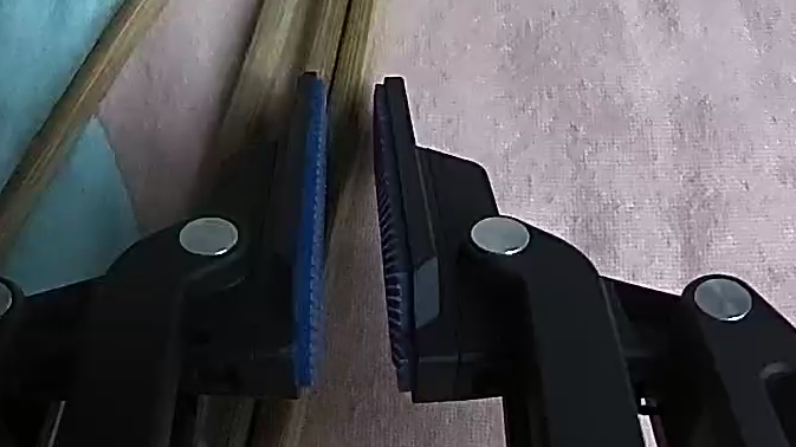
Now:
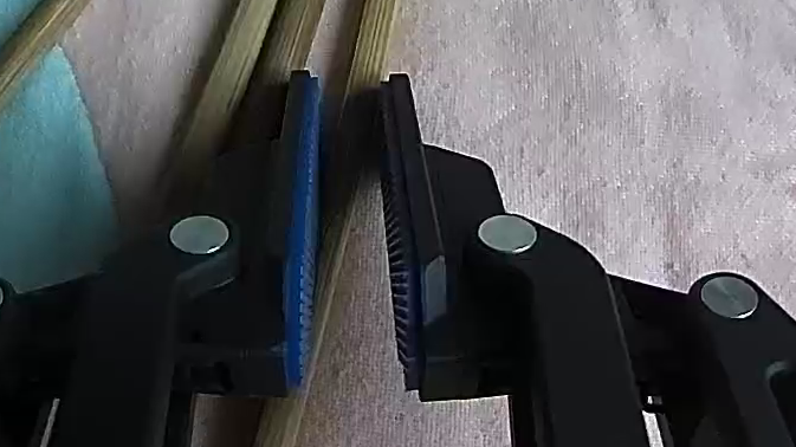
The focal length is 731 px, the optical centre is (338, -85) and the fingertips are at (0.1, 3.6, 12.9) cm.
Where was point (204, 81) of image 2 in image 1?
[218, 128]
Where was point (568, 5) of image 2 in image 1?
[571, 20]
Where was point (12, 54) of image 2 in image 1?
[56, 125]
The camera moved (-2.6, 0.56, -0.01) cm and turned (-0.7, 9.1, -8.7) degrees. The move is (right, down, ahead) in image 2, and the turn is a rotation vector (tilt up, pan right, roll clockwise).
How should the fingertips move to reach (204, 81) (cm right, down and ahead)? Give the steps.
Match in image 1: (218, 128)
Lens distortion: small
Without the rotation = (218, 128) rotated by (0.7, -9.1, 8.7) degrees = (64, 97)
Disparity in x = 64 - 204 = -140 px
Pixels from centre = 64 - 338 = -274 px
Depth = (focal length * move right - pixels from centre * move ahead) / disparity = (731 * (-2.6) - (-274) * (-0.01)) / (-140) = (-1900.6 - 2.74) / (-140) = -1903.34 / (-140) = 13.6 cm
Right of the camera: about -2.6 cm
Down from the camera: about 3.2 cm
From the fingertips = (right, down, depth) - fingertips = (-2.6, 3.2, 13.6) - (0.1, 3.6, 12.9) = (-2.7, -0.4, 0.7) cm
Would closing now pinch that exact spot? maybe
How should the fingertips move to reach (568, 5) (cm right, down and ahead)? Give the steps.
Match in image 1: (571, 20)
Lens distortion: small
Without the rotation = (571, 20) rotated by (0.7, -9.1, 8.7) degrees = (431, 32)
Disparity in x = 431 - 568 = -137 px
Pixels from centre = 431 - 338 = 93 px
Depth = (focal length * move right - pixels from centre * move ahead) / disparity = (731 * (-2.6) - 93 * (-0.01)) / (-137) = (-1900.6 - (-0.93)) / (-137) = -1899.67 / (-137) = 13.9 cm
Right of the camera: about 4.5 cm
Down from the camera: about 1.8 cm
From the fingertips = (right, down, depth) - fingertips = (4.5, 1.8, 13.9) - (0.1, 3.6, 12.9) = (4.4, -1.8, 1.0) cm
Would closing now pinch that exact spot? maybe
